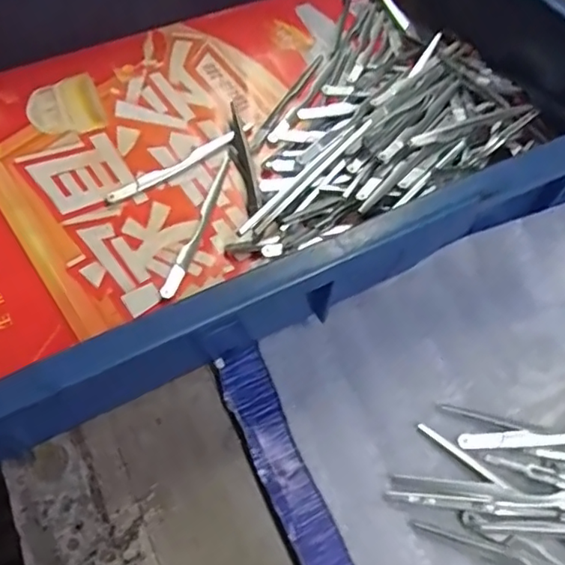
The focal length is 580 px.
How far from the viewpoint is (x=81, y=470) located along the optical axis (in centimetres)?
26.0

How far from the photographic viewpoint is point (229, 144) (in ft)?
1.186

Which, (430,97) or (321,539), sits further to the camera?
(430,97)

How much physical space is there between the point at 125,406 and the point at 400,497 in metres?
0.134

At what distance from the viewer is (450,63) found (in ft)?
1.254

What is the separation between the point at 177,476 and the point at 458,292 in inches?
6.70

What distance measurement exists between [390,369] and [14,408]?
172 millimetres

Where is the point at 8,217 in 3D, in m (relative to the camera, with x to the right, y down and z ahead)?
(-0.154, -0.037, 0.326)

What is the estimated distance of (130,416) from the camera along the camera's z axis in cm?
27.6

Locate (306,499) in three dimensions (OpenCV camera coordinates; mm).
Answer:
(11, 96, 255)

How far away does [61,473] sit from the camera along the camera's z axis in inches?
10.19

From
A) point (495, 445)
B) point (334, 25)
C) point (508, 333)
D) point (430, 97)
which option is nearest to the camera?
point (495, 445)

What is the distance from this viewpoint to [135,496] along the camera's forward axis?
255 millimetres

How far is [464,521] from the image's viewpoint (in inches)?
9.90

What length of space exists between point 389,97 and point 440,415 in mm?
199

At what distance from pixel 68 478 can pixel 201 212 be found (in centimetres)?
15.4

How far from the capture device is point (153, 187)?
0.339 meters

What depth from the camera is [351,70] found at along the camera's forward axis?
39.8 cm

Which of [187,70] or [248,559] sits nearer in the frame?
[248,559]

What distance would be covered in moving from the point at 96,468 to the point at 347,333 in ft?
0.445

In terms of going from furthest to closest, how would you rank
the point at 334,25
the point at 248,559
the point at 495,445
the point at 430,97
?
the point at 334,25, the point at 430,97, the point at 495,445, the point at 248,559

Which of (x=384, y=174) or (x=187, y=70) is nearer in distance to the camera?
(x=384, y=174)

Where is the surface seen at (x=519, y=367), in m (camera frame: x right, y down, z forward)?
(0.121, 0.043, 0.295)
